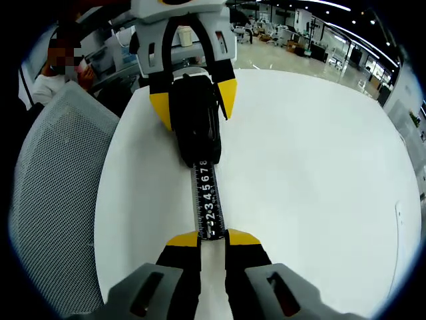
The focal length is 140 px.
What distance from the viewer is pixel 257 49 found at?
2.645 m

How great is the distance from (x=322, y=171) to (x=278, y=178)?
0.074 metres

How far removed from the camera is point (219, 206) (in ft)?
0.430

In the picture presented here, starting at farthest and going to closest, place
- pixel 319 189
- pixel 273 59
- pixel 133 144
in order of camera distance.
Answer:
pixel 273 59 → pixel 133 144 → pixel 319 189

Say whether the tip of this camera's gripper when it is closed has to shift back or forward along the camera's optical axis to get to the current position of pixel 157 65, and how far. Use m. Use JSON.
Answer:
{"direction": "back", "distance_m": 0.019}

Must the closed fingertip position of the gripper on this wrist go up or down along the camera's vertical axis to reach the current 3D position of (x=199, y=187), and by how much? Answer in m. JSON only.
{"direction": "up", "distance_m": 0.039}

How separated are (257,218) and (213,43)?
18.3 centimetres

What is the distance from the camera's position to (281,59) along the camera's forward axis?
7.565ft

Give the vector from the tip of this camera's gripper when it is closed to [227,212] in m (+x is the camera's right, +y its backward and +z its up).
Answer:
(0.009, -0.016, 0.012)

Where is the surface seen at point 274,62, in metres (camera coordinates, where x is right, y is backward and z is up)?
(1.250, -2.153, 2.127)

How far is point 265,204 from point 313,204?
0.064 m

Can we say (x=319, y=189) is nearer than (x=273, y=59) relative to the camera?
Yes

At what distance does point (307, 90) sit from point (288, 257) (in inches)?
14.00

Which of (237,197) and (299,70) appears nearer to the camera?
(237,197)

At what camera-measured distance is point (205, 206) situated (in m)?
0.130

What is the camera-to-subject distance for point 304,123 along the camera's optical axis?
0.651 feet

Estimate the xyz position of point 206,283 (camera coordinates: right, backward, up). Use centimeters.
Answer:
(-0.9, -10.4, -11.9)

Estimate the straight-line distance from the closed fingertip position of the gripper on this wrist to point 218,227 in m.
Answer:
0.008

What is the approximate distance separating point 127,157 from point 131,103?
167 millimetres

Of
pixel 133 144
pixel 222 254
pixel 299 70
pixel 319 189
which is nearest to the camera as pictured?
pixel 222 254

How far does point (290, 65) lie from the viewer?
213.8 centimetres

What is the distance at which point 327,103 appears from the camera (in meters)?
0.232

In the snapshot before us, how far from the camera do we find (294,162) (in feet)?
0.539

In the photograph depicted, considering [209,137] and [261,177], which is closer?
[209,137]

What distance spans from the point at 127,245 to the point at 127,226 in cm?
2.4

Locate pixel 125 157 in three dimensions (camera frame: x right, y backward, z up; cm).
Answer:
(-13.9, -18.7, 1.2)

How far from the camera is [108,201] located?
152 millimetres
